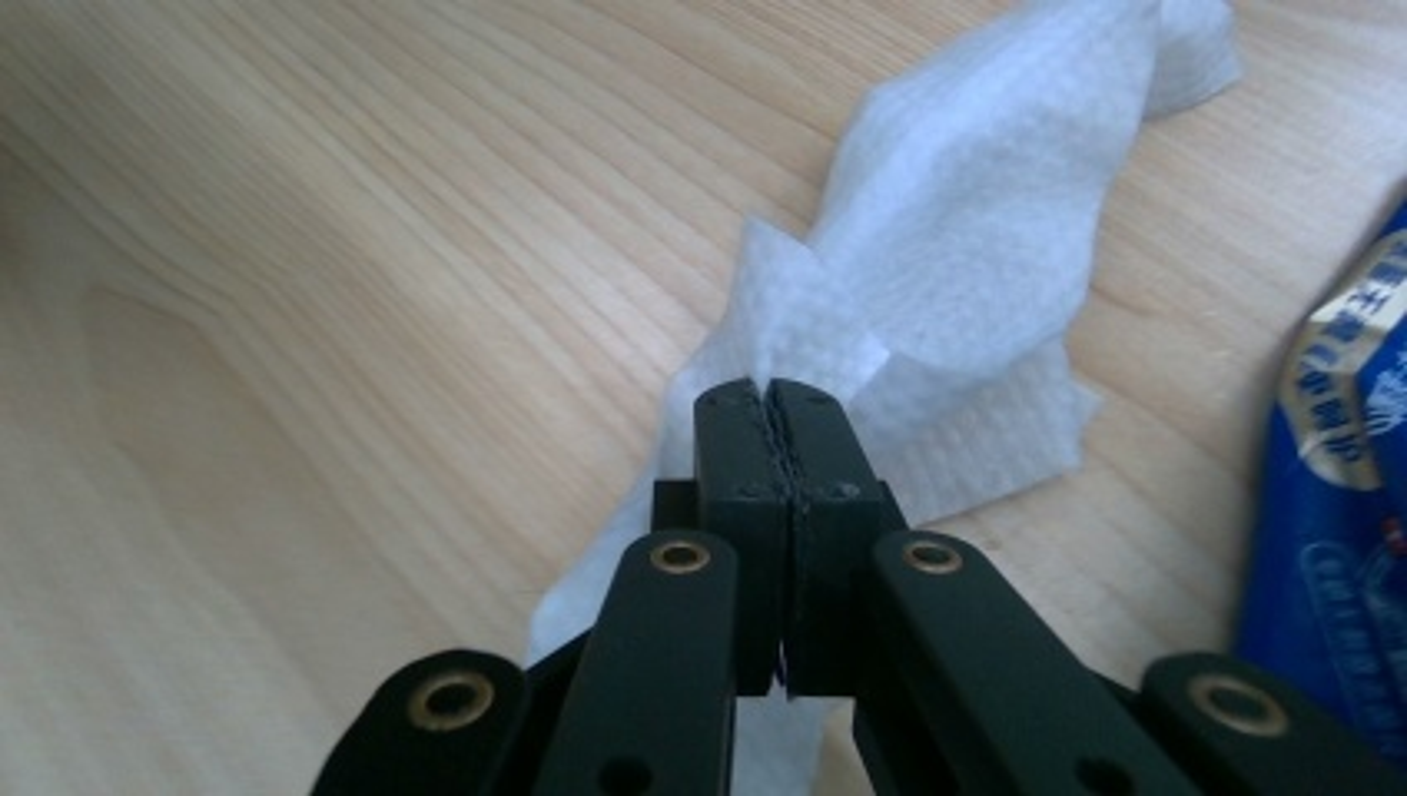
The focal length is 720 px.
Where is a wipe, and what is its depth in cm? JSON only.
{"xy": [907, 310], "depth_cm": 10.2}
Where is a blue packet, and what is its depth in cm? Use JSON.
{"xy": [1325, 588], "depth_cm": 9.7}
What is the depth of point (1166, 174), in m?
0.137
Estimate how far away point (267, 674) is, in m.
0.111
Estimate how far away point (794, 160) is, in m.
0.142
